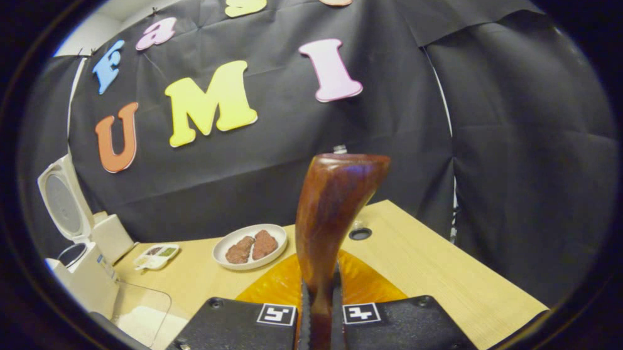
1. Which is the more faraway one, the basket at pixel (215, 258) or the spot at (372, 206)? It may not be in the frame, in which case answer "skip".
skip
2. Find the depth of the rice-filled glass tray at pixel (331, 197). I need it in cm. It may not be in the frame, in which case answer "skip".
skip
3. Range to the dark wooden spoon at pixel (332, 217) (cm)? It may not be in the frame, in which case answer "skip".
7.4
